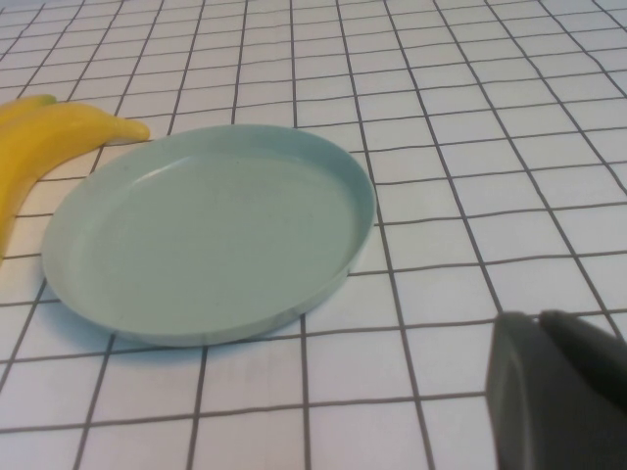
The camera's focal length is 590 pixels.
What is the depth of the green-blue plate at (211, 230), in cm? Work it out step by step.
Real size ≈ 18.6 cm
Edge pixels: (42, 260), (374, 212)
Size in pixels = √((374 − 42)² + (260 − 212)²) = 335 px
Depth = focal length × real size / size in pixels = 590 × 18.6 / 335 = 32.8 cm
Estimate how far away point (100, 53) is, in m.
0.576
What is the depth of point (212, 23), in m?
0.604
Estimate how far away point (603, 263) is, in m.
0.315
